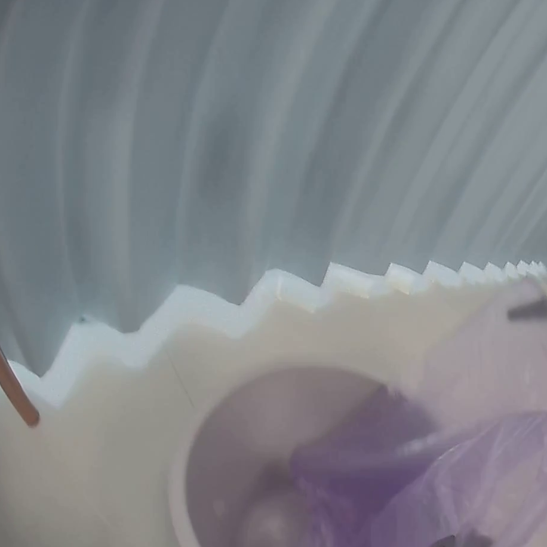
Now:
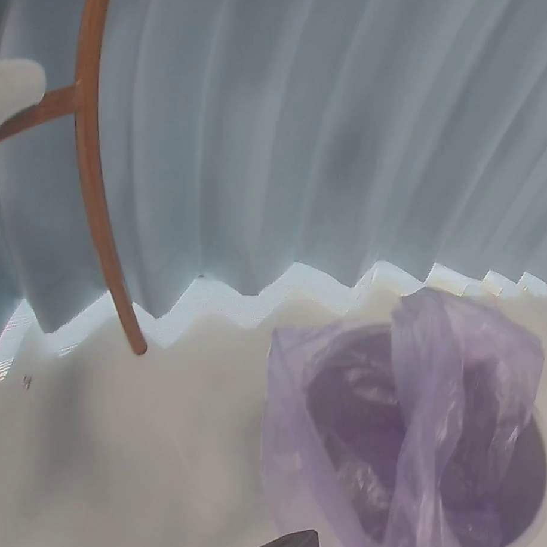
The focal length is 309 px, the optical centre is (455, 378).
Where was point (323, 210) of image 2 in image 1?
[200, 226]
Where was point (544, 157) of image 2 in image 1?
[437, 141]
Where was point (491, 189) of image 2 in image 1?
[383, 179]
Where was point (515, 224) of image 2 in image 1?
[413, 214]
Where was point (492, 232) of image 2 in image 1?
[390, 225]
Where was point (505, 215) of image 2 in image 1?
[401, 205]
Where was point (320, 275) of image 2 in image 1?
[208, 297]
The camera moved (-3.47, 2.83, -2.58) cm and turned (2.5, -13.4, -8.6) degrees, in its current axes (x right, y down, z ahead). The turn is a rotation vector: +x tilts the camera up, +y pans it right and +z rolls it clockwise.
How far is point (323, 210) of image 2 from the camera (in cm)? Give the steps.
In image 1: (200, 226)
Lens distortion: too large to triangulate
Estimated depth ≈ 52.8 cm
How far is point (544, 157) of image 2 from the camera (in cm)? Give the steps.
In image 1: (437, 141)
Lens distortion: too large to triangulate
Estimated depth ≈ 64.6 cm
